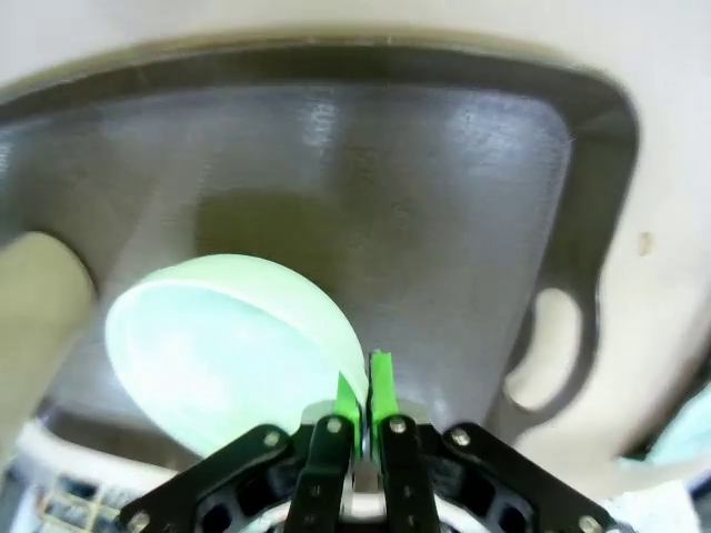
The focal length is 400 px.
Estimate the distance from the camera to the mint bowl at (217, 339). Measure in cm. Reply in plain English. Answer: The mint bowl at (217, 339) sits about 16.8 cm away.
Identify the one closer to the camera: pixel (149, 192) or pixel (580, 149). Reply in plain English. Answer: Going with pixel (580, 149).
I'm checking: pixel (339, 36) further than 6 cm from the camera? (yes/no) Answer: yes
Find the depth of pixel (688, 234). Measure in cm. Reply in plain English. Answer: I'd estimate 16.8 cm.
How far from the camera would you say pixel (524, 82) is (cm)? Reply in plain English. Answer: About 12.3 cm.
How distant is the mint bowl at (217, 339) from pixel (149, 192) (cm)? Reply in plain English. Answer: 7.3 cm or so.
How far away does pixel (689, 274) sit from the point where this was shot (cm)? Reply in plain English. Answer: Somewhere near 18.2 cm.
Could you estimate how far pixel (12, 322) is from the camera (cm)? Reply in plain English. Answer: About 13.0 cm from the camera.
